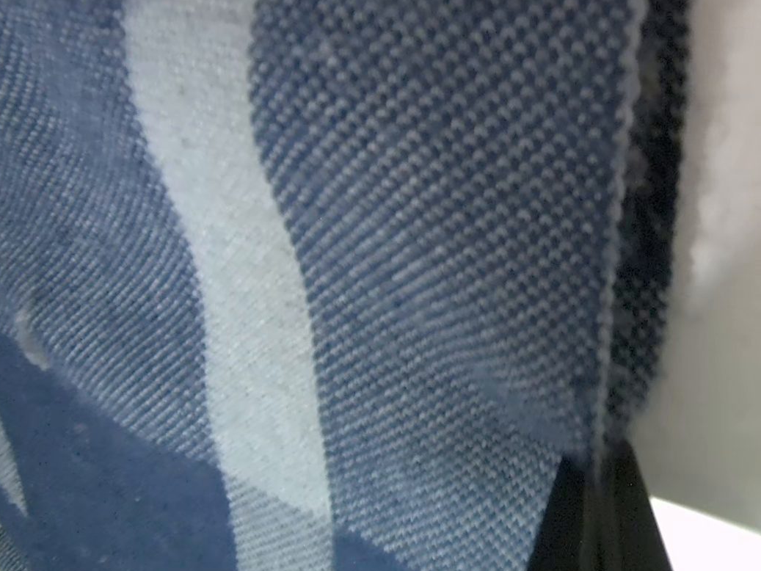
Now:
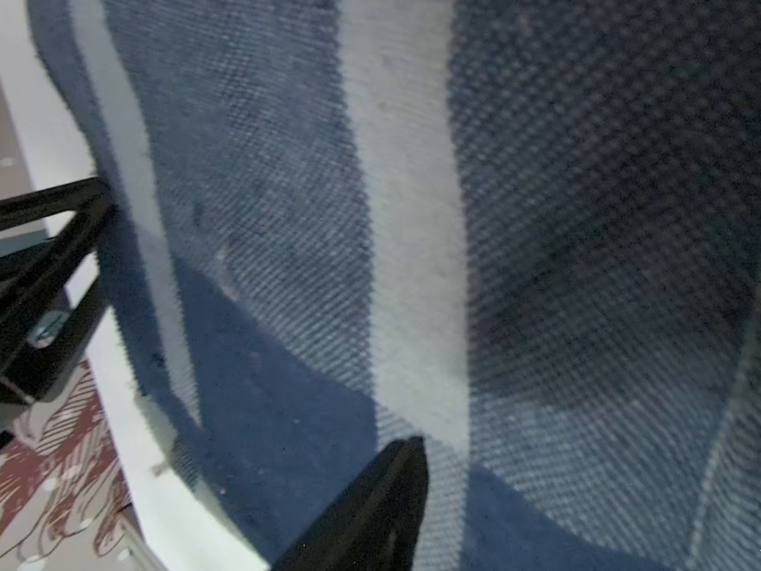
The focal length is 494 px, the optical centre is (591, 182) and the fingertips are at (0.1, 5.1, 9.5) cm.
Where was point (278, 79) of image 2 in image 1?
[71, 109]
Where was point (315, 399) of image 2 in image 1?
[155, 473]
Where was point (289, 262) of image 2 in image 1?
[108, 319]
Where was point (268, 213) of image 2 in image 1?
[79, 264]
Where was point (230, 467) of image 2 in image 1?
[67, 557]
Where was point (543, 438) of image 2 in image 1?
[413, 490]
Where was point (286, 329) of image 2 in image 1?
[110, 397]
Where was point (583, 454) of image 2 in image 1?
[459, 498]
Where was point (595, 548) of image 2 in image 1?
out of view
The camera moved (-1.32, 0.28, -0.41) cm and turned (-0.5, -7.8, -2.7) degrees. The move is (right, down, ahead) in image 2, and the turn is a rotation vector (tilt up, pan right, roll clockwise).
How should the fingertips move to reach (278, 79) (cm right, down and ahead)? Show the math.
Match in image 1: (71, 109)
Lens distortion: small
Corrected for the turn = (71, 109) rotated by (0.5, 7.8, 2.7) degrees = (199, 93)
Shift in x = 199 - 278 = -79 px
Pixels from centre = 199 - 591 = -392 px
Depth = (focal length * move right - pixels from centre * move ahead) / shift = (494 * (-1.32) - (-392) * (-0.41)) / (-79) = (-652.08 - 160.72) / (-79) = -812.8 / (-79) = 10.3 cm
Right of the camera ~ -6.6 cm
Down from the camera ~ -2.0 cm
From the fingertips = (right, down, depth) - fingertips = (-6.6, -2.0, 10.3) - (0.1, 5.1, 9.5) = (-6.7, -7.1, 0.8) cm
Would closing now pinch that exact spot? no
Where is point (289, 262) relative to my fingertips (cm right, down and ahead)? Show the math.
Match in image 1: (108, 319)
Lens distortion: small
Corrected for the turn = (108, 319) rotated by (0.5, 7.8, 2.7) degrees = (221, 281)
Shift in x = 221 - 289 = -68 px
Pixels from centre = 221 - 591 = -370 px
Depth = (focal length * move right - pixels from centre * move ahead) / shift = (494 * (-1.32) - (-370) * (-0.41)) / (-68) = (-652.08 - 151.7) / (-68) = -803.78 / (-68) = 11.8 cm
Right of the camera = (x - centre x) * depth / focal length = (289 - 591) * 11.8 / 494 = -7.2 cm
Down from the camera = (y - centre y) * depth / focal length = (262 - 182) * 11.8 / 494 = 1.9 cm
From the fingertips = (right, down, depth) - fingertips = (-7.2, 1.9, 11.8) - (0.1, 5.1, 9.5) = (-7.3, -3.2, 2.3) cm
Would closing now pinch that exact spot? no
